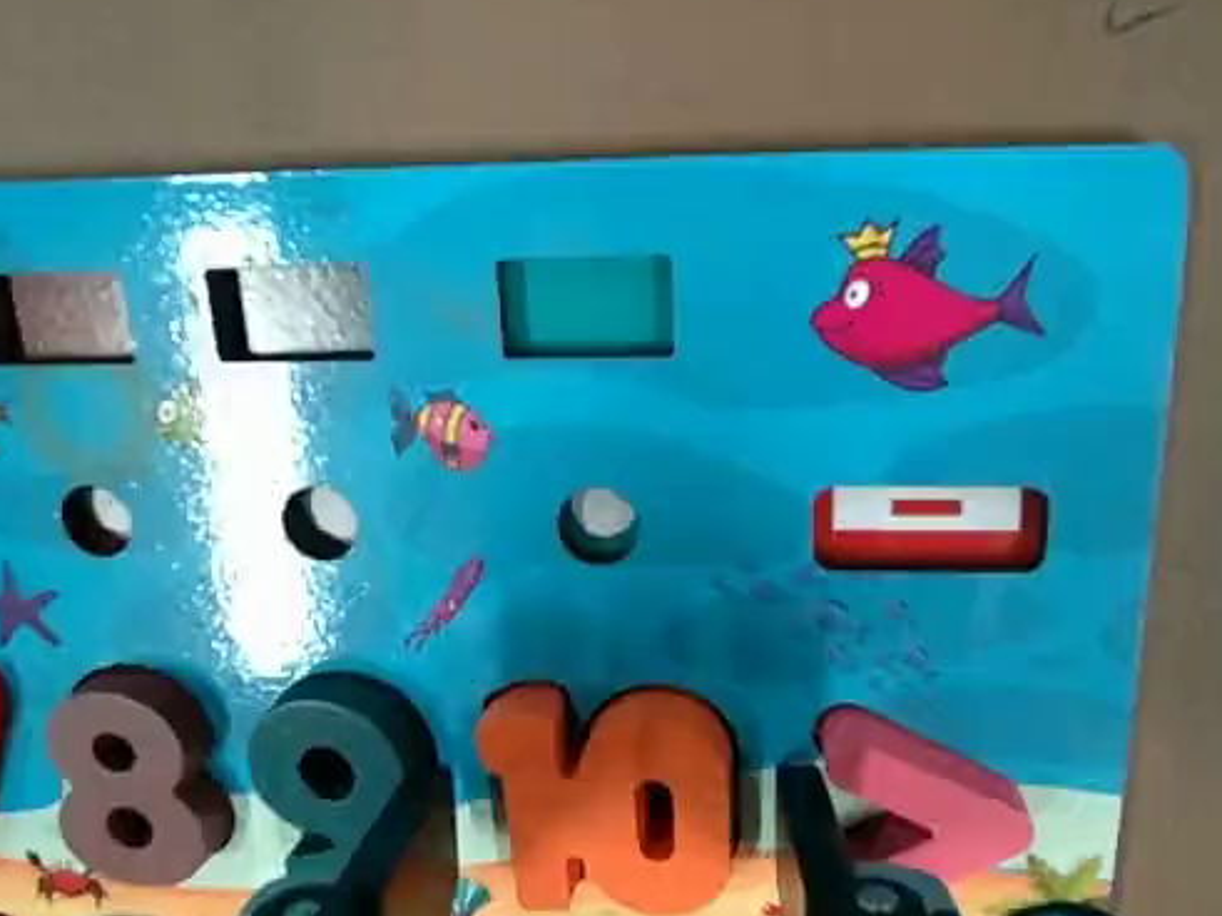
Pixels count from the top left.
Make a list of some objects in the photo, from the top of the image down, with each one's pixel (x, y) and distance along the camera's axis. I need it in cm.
brown number 8: [133, 745]; 15.9 cm
orange number 10: [640, 810]; 15.3 cm
pink number piece: [949, 817]; 14.6 cm

